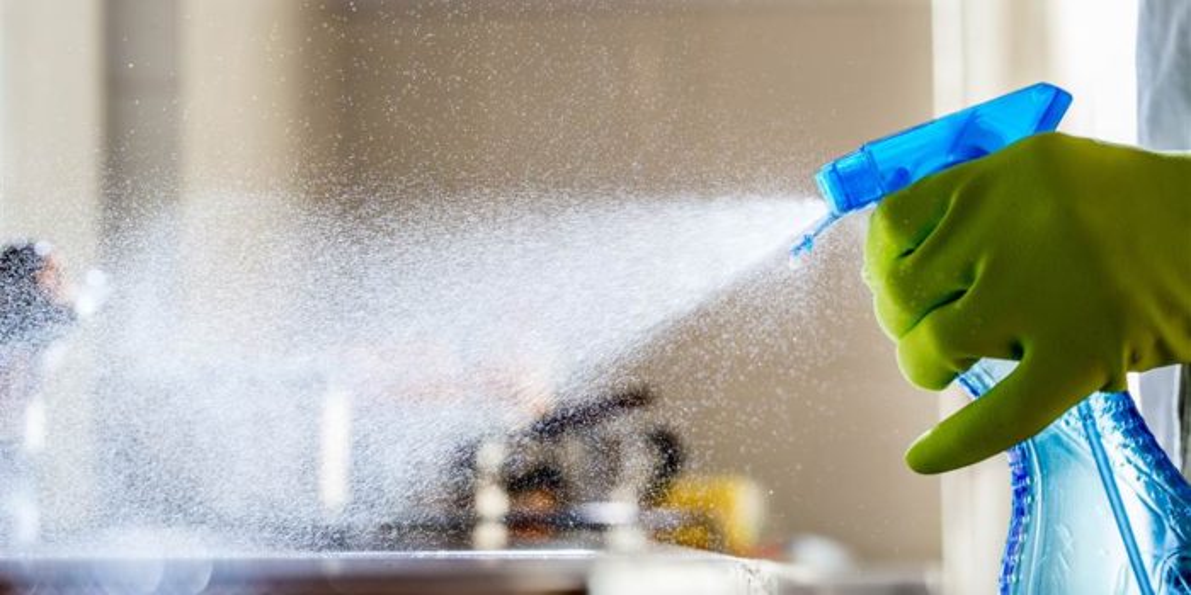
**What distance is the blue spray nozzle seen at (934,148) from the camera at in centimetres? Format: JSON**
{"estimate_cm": 61.7}

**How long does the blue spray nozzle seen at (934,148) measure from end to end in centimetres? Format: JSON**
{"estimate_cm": 10.5}

